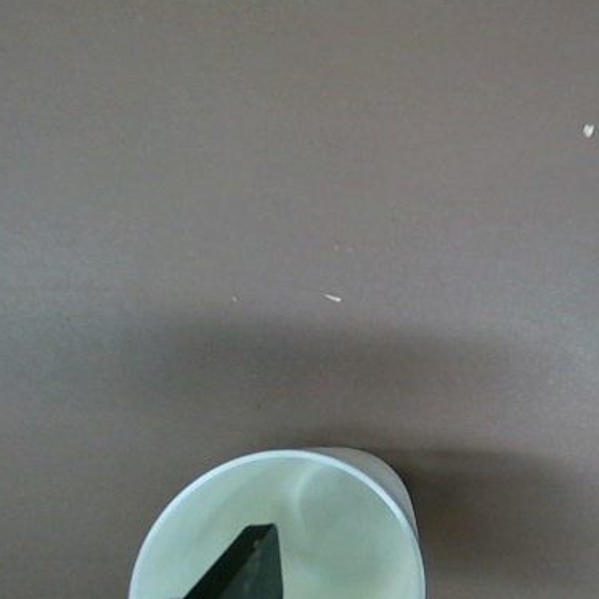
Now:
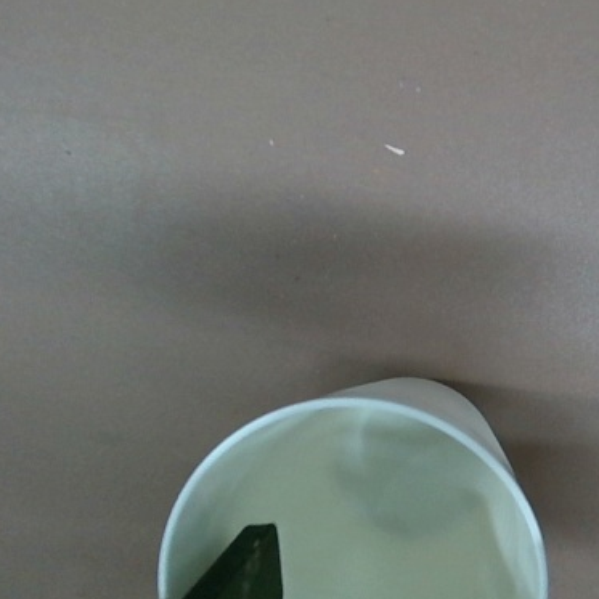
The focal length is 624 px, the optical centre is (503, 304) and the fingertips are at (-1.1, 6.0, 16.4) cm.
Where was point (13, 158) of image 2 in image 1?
[22, 327]
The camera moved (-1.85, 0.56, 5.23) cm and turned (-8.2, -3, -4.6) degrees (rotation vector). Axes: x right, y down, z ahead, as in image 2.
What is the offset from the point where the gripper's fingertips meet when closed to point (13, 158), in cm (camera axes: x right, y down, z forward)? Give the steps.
Match in image 1: (22, 327)
Lens distortion: small
Without the rotation = (22, 327) rotated by (8.2, 3, 4.6) degrees = (71, 202)
Parallax in x = 71 - 13 = 58 px
Pixels from centre = 71 - 503 = -432 px
Depth = (focal length * move right - pixels from centre * move ahead) / parallax = (624 * (-1.85) - (-432) * 5.23) / 58 = (-1154.4 - (-2259.36)) / 58 = 1104.96 / 58 = 19.1 cm
Right of the camera: about -15.2 cm
Down from the camera: about -4.5 cm
From the fingertips = (right, down, depth) - fingertips = (-15.2, -4.5, 19.1) - (-1.1, 6.0, 16.4) = (-14.1, -10.5, 2.7) cm
Between the fingers? no
